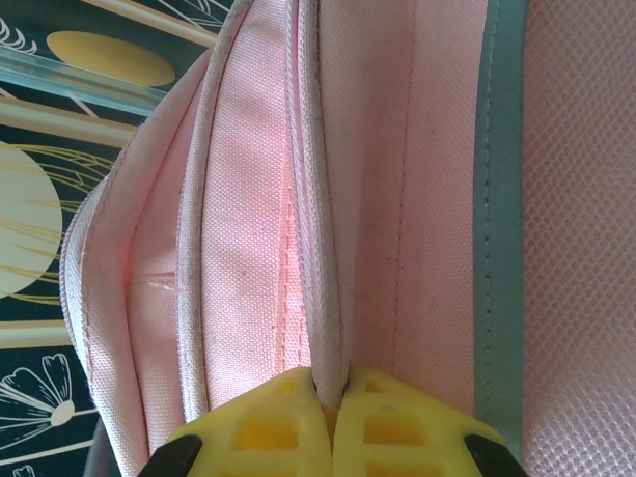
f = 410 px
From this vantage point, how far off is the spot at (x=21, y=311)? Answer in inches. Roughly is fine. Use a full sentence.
The range from the camera to the spot at (x=21, y=311) is 26 inches.
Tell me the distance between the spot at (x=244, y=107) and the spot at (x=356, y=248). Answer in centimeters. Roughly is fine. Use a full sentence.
In the real scene, the spot at (x=244, y=107) and the spot at (x=356, y=248) are separated by 5 centimeters, point to point.
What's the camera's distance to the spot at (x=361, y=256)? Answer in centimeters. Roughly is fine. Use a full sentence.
From where the picture was taken, the spot at (x=361, y=256) is about 9 centimeters away.
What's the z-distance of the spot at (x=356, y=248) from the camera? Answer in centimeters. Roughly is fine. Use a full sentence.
Relative to the camera, the spot at (x=356, y=248) sits at a depth of 9 centimeters.
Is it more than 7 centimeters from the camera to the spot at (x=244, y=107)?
yep
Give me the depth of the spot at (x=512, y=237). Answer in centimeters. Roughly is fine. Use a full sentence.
The camera sees the spot at (x=512, y=237) at a depth of 8 centimeters.
